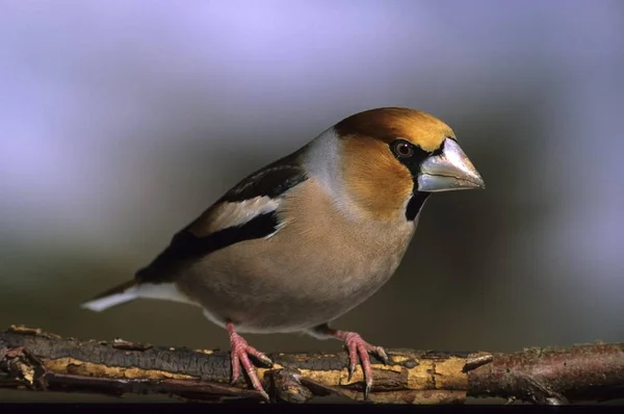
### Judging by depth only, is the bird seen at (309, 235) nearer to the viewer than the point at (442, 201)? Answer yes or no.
Yes

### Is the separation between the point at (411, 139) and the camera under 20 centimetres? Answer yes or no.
No

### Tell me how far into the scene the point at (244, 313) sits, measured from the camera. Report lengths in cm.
44.4

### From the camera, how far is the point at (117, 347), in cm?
41.5

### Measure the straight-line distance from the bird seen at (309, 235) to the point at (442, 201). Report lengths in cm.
15.7

